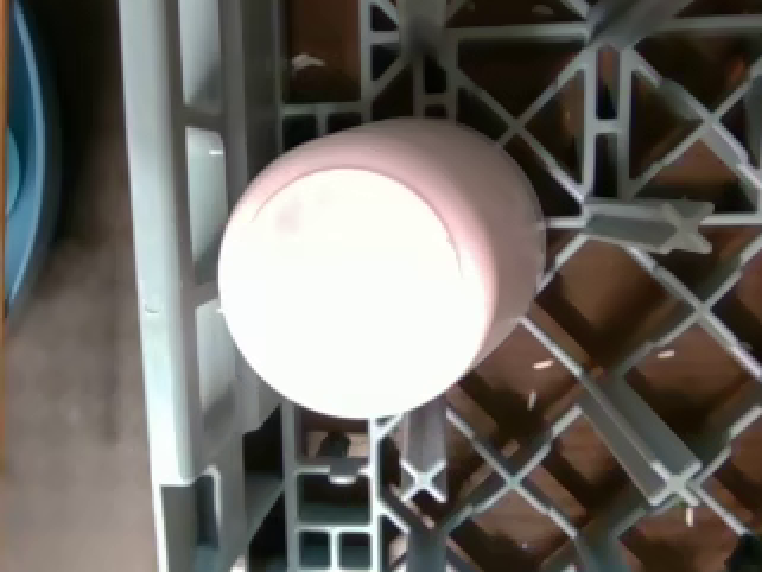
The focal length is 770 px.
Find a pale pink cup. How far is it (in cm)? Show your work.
Pixel: (381, 248)
Endpoints: (338, 133), (428, 401)
Apparent size = √((428 − 338)² + (401 − 133)²) = 283 px
True size ≈ 5.4 cm
Depth = focal length × true size / apparent size = 770 × 5.4 / 283 = 14.7 cm
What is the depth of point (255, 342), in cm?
15.4
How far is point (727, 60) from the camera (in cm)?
22.3
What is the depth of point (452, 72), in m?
0.222
